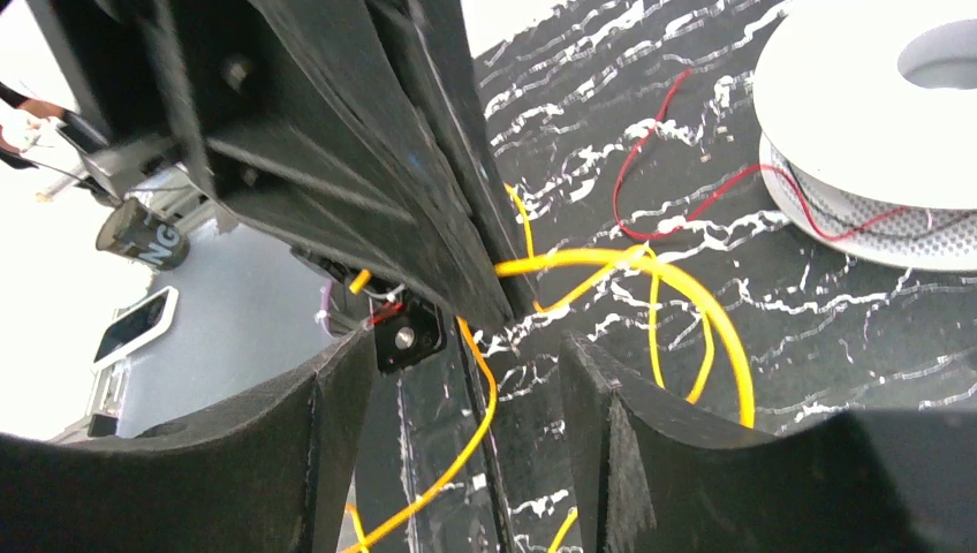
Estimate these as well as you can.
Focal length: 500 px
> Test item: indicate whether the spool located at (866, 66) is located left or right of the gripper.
The answer is right.
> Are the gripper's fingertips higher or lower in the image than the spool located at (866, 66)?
In the image, the gripper's fingertips appear lower than the spool located at (866, 66).
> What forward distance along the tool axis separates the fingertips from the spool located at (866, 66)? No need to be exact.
About 20 cm along the axis.
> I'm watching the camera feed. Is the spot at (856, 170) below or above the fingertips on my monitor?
The spot at (856, 170) appears above the fingertips in the frame.
